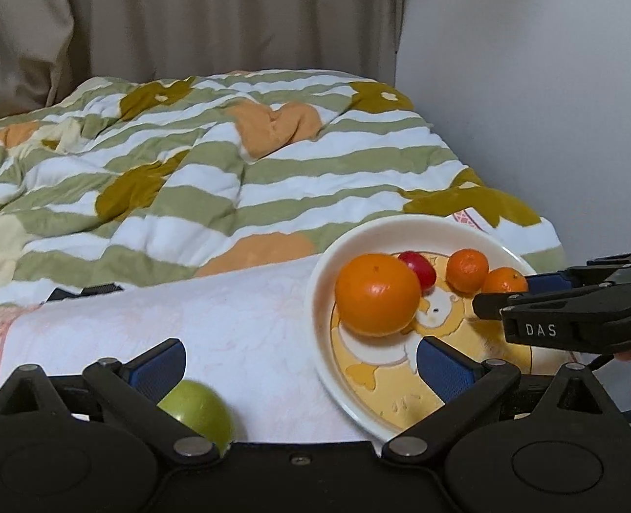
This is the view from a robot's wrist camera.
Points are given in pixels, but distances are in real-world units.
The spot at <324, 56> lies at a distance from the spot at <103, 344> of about 1351 mm.
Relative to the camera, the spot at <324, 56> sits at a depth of 1273 mm.
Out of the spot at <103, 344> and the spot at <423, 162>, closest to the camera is the spot at <103, 344>.
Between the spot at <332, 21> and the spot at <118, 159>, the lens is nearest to the spot at <118, 159>.
